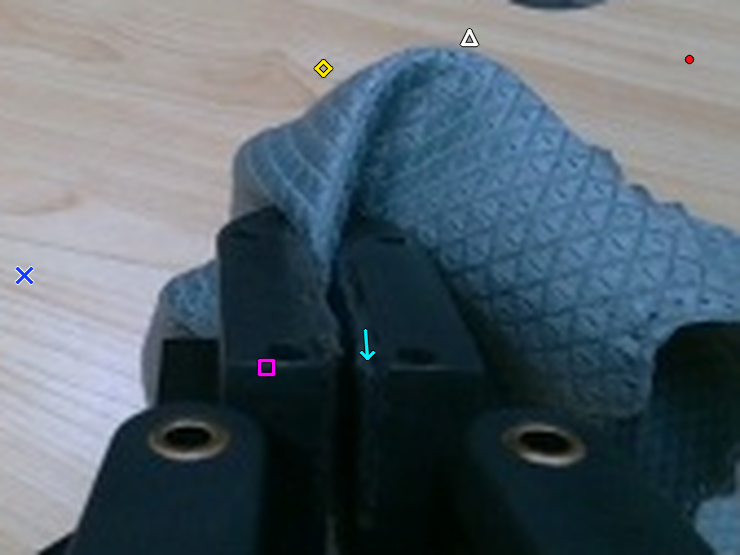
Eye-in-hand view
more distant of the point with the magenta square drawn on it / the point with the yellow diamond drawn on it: The point with the yellow diamond drawn on it
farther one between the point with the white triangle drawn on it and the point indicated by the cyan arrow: The point with the white triangle drawn on it
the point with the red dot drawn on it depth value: 295 mm
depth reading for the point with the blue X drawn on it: 245 mm
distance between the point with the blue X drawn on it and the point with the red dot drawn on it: 201 mm
